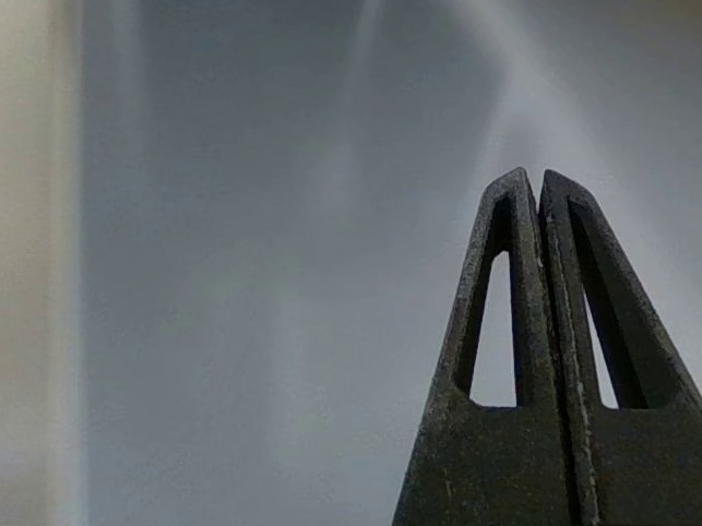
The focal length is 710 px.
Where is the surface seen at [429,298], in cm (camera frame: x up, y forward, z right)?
(-3.2, 64.7, 7.2)

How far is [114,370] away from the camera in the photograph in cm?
57.6

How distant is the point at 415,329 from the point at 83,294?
27.8 cm

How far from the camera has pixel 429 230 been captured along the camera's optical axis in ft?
2.07

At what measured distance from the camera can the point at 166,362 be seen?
1.923ft

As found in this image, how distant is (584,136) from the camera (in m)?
0.65

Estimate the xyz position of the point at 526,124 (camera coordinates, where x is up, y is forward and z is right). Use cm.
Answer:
(12.7, 62.6, 16.0)

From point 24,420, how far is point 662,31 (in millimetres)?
630

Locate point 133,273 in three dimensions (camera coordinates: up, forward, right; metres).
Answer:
(-0.006, 0.546, -0.155)

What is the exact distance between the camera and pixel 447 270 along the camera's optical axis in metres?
0.64

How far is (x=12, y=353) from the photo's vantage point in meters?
0.53

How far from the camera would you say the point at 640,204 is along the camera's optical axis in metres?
0.70

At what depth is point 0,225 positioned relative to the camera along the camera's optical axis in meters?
0.49

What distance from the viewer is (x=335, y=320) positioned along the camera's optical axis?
62.7 cm
